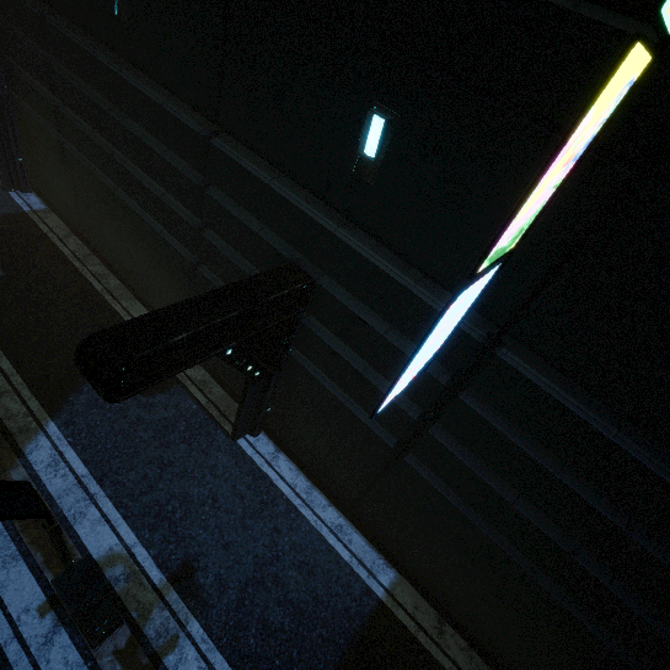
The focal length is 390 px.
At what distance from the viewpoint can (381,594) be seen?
813cm

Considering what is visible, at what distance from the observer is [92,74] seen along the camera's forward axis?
27.9 feet

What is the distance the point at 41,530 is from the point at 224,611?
3.67 metres

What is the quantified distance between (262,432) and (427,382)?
17.5ft

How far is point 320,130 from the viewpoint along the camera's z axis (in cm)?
580

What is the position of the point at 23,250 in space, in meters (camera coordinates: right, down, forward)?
(-9.34, -2.55, 11.62)

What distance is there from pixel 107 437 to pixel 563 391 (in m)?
8.82

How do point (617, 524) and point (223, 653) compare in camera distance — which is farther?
point (223, 653)

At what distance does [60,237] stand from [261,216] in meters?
9.40

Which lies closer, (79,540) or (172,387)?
(79,540)

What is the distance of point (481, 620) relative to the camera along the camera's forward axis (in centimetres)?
770

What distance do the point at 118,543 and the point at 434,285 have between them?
738 centimetres

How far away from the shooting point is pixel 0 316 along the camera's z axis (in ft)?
32.2

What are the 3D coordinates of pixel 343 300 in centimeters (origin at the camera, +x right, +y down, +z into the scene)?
(14, -57, 651)

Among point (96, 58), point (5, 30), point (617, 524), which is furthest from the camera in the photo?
point (5, 30)

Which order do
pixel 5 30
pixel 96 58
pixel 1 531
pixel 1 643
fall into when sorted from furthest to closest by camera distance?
1. pixel 5 30
2. pixel 96 58
3. pixel 1 531
4. pixel 1 643

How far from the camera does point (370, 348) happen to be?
21.3ft

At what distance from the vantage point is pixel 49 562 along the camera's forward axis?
22.1 ft

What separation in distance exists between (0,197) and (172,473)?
11654mm

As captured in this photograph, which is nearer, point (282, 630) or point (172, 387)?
point (282, 630)

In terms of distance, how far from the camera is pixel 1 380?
869 centimetres

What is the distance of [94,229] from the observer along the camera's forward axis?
12061mm

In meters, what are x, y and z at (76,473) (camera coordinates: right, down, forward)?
(-5.28, 2.84, 7.86)
